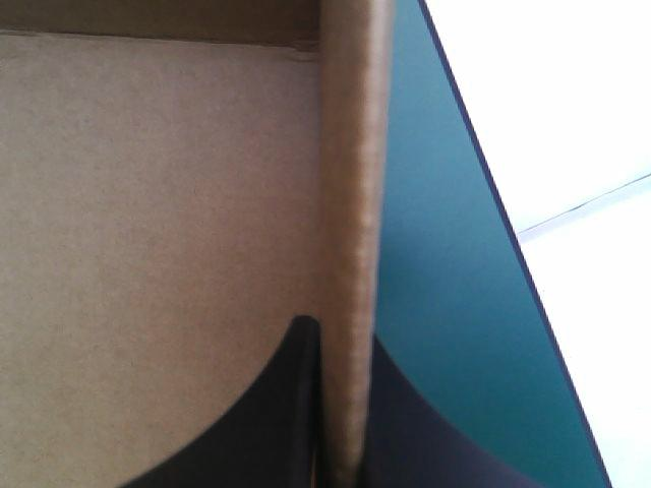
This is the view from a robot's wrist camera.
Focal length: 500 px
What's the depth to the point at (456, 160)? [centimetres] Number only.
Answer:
18.4
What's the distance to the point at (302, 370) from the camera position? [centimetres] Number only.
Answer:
9.2
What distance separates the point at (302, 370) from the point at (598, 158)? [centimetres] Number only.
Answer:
25.6
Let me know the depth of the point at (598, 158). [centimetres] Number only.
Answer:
28.4
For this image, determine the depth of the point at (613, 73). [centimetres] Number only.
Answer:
27.8
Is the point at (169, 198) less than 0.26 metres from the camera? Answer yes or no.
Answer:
yes
